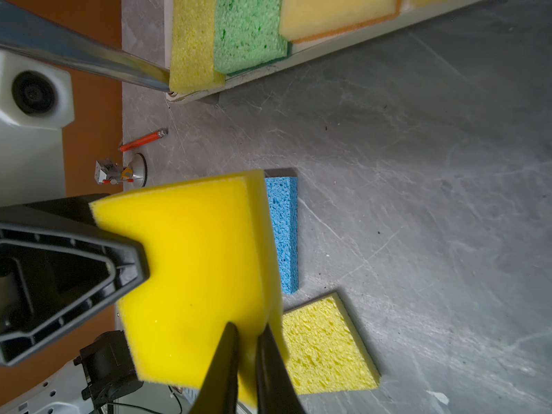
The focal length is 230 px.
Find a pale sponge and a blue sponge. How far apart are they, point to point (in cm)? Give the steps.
Pale sponge: pixel (310, 19), depth ≈ 15.0 cm
Blue sponge: pixel (280, 186), depth ≈ 25.1 cm
Difference across the image ≈ 9.5 cm
Depth difference = 25.1 − 15.0 = 10.1 cm
Total distance = √(difference across the image² + depth difference²) = √(9.5² + 10.1²) = 13.9 cm
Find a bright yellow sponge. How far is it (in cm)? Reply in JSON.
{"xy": [193, 75], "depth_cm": 23.7}
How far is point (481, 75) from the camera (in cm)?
15.8
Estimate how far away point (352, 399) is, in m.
0.23
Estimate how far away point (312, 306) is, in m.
0.24
